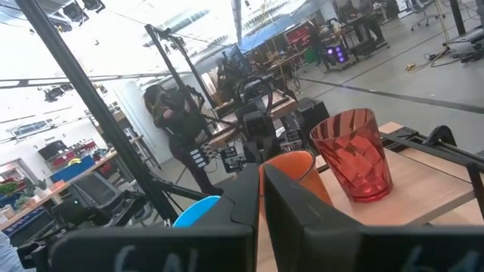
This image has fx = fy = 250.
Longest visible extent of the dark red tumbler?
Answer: around 5.1 inches
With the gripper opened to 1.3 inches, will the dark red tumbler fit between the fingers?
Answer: Nope
